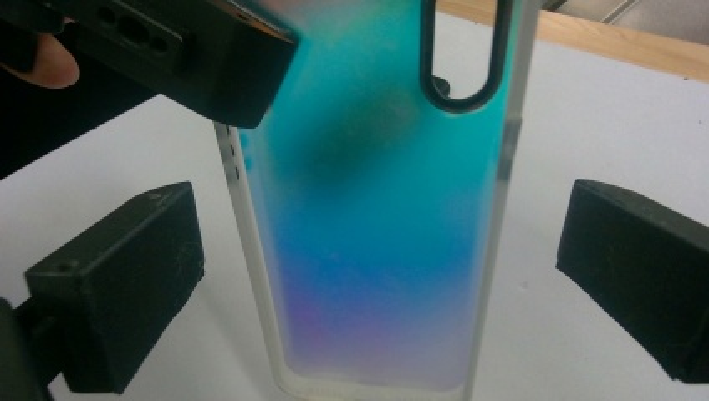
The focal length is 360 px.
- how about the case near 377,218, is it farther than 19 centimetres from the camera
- No
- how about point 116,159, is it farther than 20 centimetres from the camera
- Yes
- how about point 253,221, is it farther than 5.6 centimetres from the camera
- Yes
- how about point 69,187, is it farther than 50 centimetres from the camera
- No
